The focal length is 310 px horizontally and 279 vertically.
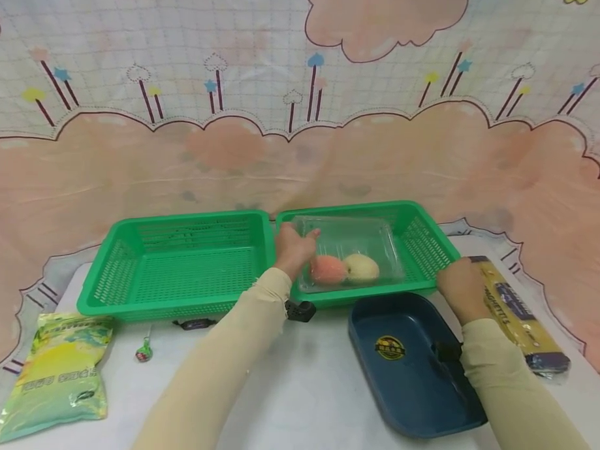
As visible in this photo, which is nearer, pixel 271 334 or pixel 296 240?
pixel 271 334

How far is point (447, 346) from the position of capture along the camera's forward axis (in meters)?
0.564

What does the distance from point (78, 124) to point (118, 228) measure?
10.09 inches

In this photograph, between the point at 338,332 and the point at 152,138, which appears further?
the point at 338,332

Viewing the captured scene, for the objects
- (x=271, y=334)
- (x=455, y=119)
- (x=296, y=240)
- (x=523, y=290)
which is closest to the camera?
(x=271, y=334)

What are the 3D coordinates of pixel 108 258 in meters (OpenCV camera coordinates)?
(-0.387, 0.075, 0.616)

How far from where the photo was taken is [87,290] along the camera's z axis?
54.3 cm

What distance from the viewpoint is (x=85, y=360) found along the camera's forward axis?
0.508 meters

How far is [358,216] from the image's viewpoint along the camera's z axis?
2.452 feet

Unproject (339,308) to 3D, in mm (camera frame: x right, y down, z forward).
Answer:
(79, 187, 630)

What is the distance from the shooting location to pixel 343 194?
0.734 m

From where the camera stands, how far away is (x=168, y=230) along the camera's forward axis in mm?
716

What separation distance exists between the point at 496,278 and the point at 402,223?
23.2 centimetres

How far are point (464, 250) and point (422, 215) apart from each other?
0.186 m

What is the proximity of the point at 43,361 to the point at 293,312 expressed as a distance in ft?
1.448

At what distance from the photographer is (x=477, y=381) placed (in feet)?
1.430

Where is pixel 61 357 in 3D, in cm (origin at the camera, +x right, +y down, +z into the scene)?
(-40.3, 24.8, 50.9)

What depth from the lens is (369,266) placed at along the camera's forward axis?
1.981 feet

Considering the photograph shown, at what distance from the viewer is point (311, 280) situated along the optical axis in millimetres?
558

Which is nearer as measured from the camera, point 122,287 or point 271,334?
point 271,334

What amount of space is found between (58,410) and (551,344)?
32.12 inches

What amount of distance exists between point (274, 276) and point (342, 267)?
0.210 metres

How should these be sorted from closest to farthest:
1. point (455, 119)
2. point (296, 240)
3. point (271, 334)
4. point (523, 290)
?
point (271, 334) → point (296, 240) → point (455, 119) → point (523, 290)
